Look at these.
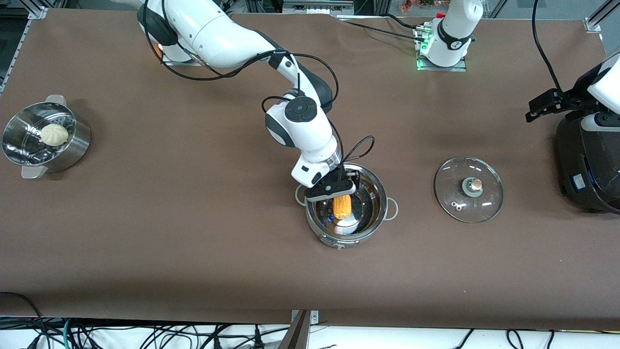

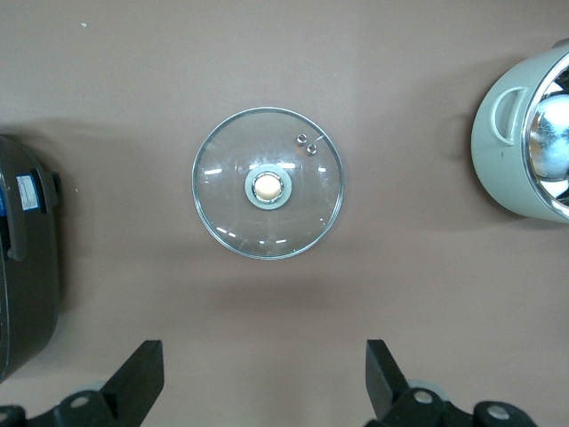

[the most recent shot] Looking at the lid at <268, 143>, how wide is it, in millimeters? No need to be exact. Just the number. 239
